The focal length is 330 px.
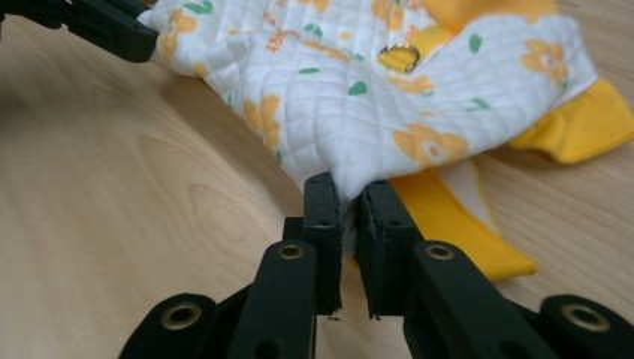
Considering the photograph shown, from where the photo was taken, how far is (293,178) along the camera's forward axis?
12.4cm

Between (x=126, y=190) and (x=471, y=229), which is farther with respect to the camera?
(x=126, y=190)

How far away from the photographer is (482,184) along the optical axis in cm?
15.9

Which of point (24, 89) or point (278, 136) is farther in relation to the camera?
point (24, 89)

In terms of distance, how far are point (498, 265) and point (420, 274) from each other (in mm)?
62

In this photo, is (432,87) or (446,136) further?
(432,87)

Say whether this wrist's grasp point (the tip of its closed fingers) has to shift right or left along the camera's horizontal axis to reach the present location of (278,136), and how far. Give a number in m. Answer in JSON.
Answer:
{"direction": "left", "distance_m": 0.023}

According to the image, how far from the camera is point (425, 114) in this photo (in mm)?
132

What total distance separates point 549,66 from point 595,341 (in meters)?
0.13

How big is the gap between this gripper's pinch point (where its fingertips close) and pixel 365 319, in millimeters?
54

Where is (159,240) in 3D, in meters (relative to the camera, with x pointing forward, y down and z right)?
(0.158, 0.030, -0.077)

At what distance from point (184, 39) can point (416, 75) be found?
0.402 ft

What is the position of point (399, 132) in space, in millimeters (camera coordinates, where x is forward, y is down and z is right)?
(111, -16, 28)

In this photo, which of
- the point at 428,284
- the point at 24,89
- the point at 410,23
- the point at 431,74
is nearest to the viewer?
the point at 428,284

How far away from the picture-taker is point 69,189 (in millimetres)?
181

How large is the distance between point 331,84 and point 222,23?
0.09 meters

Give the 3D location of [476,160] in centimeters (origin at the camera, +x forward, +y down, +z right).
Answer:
(16.7, -0.9, 8.2)

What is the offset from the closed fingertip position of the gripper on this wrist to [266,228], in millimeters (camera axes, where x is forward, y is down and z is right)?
(44, 17, -33)

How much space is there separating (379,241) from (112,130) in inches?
7.71

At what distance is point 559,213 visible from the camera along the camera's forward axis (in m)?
0.15

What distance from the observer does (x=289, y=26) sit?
0.677ft

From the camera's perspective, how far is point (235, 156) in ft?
0.60

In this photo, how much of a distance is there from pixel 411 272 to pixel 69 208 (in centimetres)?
18.5

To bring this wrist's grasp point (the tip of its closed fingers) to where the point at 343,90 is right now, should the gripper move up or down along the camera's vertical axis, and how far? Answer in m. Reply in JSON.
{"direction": "up", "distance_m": 0.040}

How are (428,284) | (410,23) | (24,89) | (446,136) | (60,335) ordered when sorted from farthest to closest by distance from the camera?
1. (24,89)
2. (410,23)
3. (60,335)
4. (446,136)
5. (428,284)

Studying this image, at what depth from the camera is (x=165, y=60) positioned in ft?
0.59

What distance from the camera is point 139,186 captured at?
0.18 m
